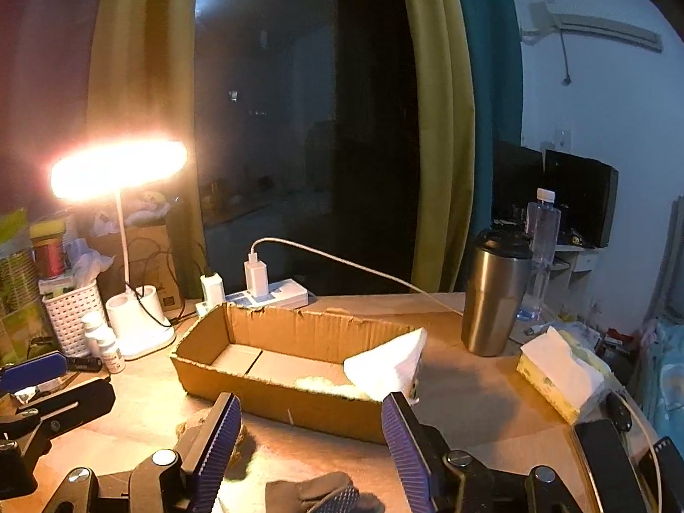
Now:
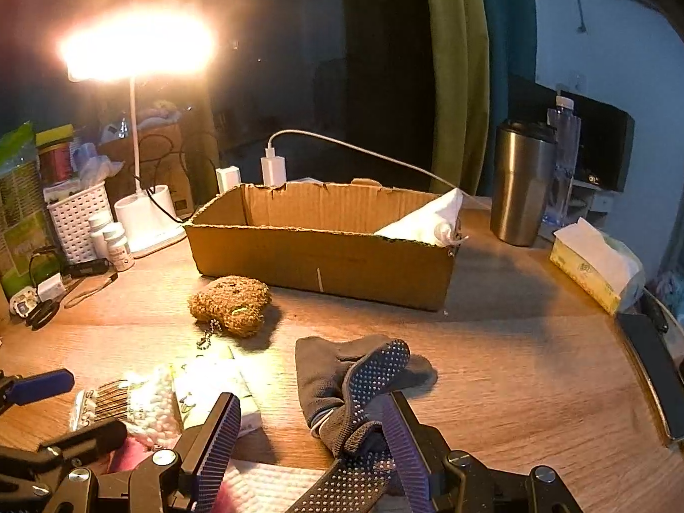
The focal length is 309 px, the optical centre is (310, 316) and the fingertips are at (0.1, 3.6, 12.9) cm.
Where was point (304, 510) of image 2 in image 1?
out of view
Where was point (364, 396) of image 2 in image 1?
out of view
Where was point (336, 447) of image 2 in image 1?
out of view
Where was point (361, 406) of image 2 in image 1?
out of view
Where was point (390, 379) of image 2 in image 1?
out of view
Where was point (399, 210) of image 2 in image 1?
[368, 339]
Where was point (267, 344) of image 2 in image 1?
[244, 475]
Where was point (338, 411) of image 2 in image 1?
out of view
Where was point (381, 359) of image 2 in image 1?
[334, 503]
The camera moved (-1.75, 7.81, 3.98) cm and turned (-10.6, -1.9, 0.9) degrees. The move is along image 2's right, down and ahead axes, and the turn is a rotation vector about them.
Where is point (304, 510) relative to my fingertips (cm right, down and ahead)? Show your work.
Same point in image 1: out of view, so can't triangulate
Depth ~ 12.2 cm
Right of the camera ~ -0.3 cm
Down from the camera ~ 8.9 cm
Offset = (right, down, depth) - fingertips = (-0.3, 8.9, 12.2) - (0.1, 3.6, 12.9) = (-0.4, 5.3, -0.7) cm
Would the fingertips close on that exact spot? no
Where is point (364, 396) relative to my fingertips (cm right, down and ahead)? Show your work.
Same point in image 1: out of view, so can't triangulate
Depth ~ 18.3 cm
Right of the camera ~ 3.3 cm
Down from the camera ~ 4.9 cm
Offset = (right, down, depth) - fingertips = (3.3, 4.9, 18.3) - (0.1, 3.6, 12.9) = (3.2, 1.3, 5.4) cm
Would the fingertips close on that exact spot? no
